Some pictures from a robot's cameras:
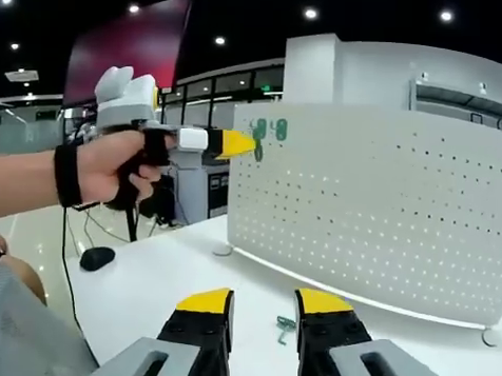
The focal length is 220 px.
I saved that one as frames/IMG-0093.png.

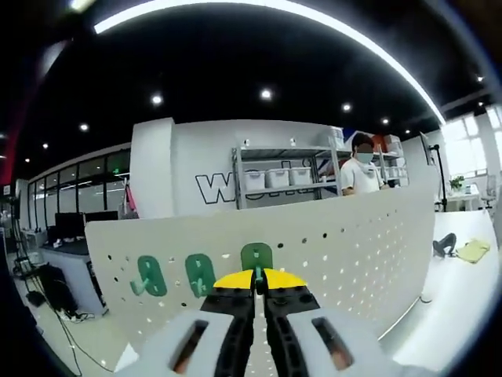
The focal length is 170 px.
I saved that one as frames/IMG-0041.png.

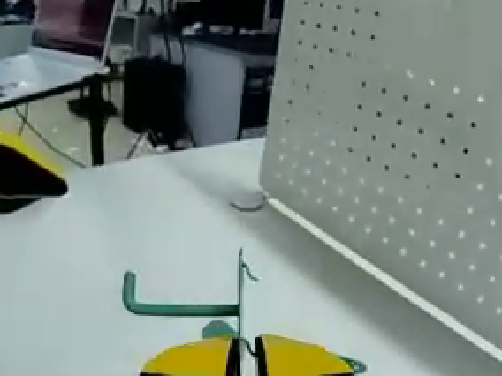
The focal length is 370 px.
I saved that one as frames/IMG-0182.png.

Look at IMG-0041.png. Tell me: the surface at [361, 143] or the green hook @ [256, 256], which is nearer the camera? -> the green hook @ [256, 256]
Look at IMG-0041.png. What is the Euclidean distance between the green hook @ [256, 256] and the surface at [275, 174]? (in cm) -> 205 centimetres
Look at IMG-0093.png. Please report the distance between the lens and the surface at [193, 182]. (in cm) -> 249 centimetres
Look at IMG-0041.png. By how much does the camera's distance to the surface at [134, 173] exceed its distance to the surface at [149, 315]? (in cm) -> 186 centimetres
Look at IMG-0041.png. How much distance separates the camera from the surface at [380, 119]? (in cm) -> 311 centimetres
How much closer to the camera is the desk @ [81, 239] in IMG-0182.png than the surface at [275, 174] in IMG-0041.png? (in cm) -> 174 centimetres
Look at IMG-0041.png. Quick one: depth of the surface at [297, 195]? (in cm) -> 277 centimetres
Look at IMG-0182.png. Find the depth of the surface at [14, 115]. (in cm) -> 269 centimetres
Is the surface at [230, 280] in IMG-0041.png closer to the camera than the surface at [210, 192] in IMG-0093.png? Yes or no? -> yes
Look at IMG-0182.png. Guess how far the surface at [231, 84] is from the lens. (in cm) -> 234 centimetres
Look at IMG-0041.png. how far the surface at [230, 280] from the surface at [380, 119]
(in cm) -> 491 centimetres
